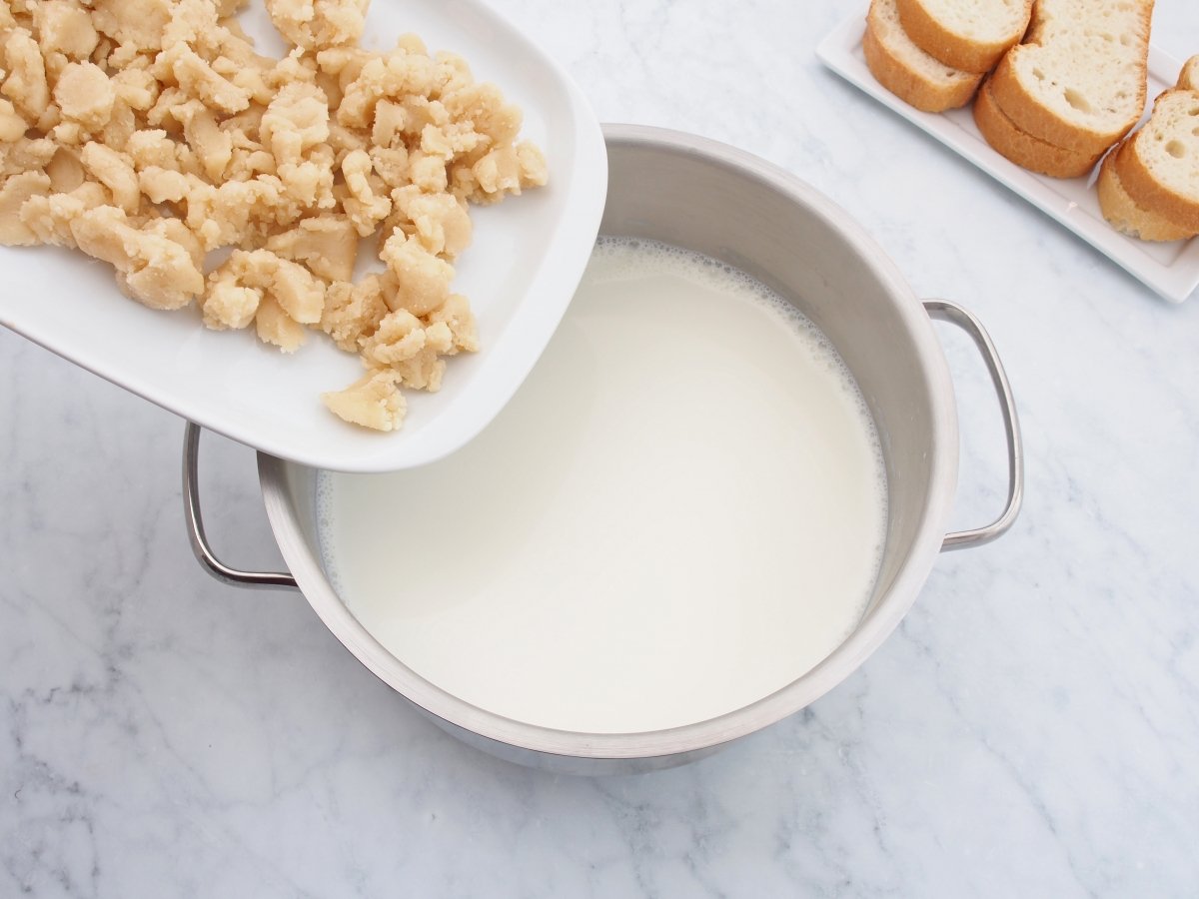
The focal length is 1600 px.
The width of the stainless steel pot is 9.3 inches.
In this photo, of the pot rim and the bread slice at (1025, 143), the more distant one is the bread slice.
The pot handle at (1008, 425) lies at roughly 22.2 inches from the camera.
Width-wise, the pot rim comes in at 8.0 inches.
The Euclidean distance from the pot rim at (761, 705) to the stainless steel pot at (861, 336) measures 6.7 inches.
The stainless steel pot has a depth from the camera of 24.0 inches.
